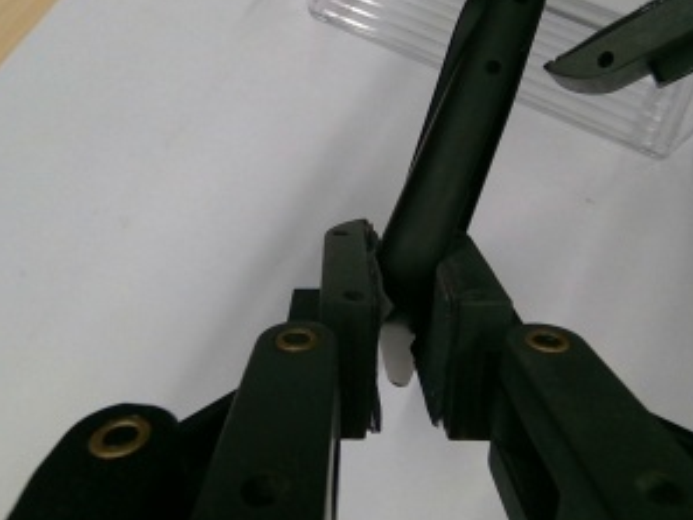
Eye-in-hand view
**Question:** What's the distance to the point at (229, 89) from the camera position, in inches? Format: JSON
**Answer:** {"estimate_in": 12.9}

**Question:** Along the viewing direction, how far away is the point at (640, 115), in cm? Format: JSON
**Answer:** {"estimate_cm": 30.8}

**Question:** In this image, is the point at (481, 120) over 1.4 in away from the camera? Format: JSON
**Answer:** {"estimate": true}

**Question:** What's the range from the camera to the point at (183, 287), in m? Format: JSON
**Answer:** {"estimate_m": 0.289}

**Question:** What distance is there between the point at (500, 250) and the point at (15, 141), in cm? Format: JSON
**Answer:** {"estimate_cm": 30.7}

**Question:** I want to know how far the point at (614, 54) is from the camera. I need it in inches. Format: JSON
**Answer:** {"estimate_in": 4.1}

